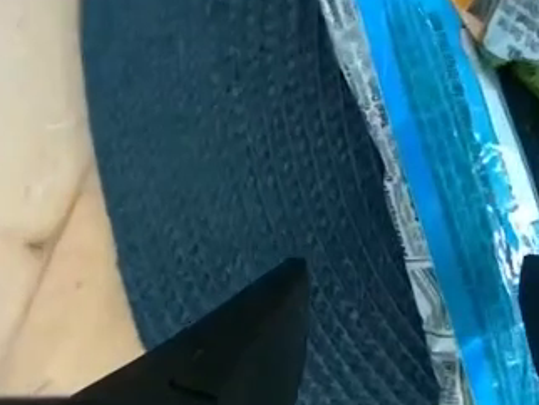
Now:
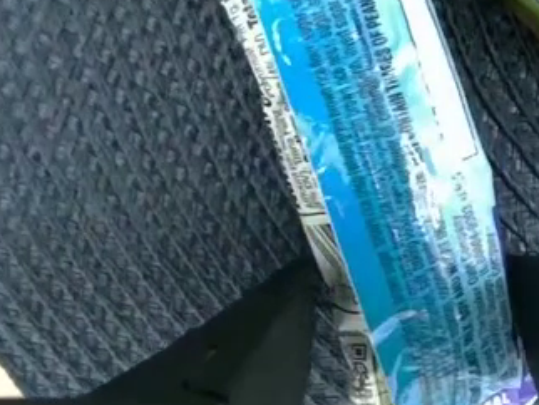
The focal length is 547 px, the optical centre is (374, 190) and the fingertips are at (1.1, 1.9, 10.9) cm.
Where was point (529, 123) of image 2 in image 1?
out of view
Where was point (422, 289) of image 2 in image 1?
[499, 319]
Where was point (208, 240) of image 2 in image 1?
[332, 274]
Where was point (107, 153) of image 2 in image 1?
[257, 221]
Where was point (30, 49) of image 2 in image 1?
[210, 145]
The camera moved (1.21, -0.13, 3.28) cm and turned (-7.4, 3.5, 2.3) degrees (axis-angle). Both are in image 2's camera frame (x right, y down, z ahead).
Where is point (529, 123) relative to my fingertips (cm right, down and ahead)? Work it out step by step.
Match in image 1: out of view, so can't triangulate
Depth ≈ 10.0 cm
Right of the camera = (x − centre x) × depth ÷ focal length = (529 − 374) × 10.0 ÷ 547 = 2.8 cm
Down from the camera = (y − centre y) × depth ÷ focal length = (123 − 190) × 10.0 ÷ 547 = -1.2 cm
Offset = (right, down, depth) − fingertips = (2.8, -1.2, 10.0) − (1.1, 1.9, 10.9) = (1.7, -3.1, -0.9) cm
If I closed now, would that point be between the fingertips? no
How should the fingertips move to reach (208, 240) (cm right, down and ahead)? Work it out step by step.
Match in image 1: (332, 274)
Lens distortion: small
With the camera's turn undone = (332, 274) rotated by (7.4, -3.5, -2.3) degrees = (301, 205)
Shift in x = 301 − 208 = 93 px
Pixels from centre = 301 − 374 = -73 px
Depth = (focal length × move right − pixels from centre × move ahead) ÷ shift = (547 × 1.21 − (-73) × 3.28) ÷ 93 = (661.87 − (-239.44)) ÷ 93 = 901.31 ÷ 93 = 9.7 cm
Right of the camera = (x − centre x) × depth ÷ focal length = (208 − 374) × 9.7 ÷ 547 = -2.9 cm
Down from the camera = (y − centre y) × depth ÷ focal length = (240 − 190) × 9.7 ÷ 547 = 0.9 cm
Offset = (right, down, depth) − fingertips = (-2.9, 0.9, 9.7) − (1.1, 1.9, 10.9) = (-4.0, -1.0, -1.2) cm
If I closed now, would that point be between the fingertips? maybe
